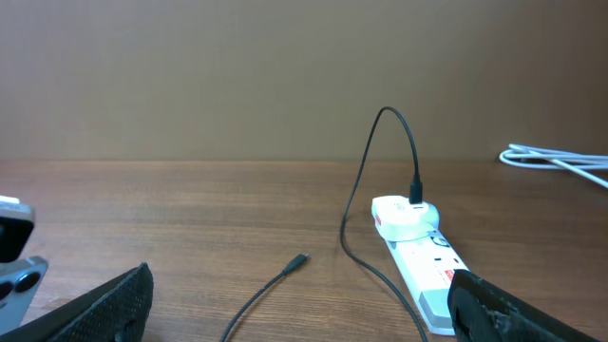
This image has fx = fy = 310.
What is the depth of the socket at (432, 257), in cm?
35.9
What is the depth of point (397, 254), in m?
0.349
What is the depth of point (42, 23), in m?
0.578
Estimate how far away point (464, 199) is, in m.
0.475
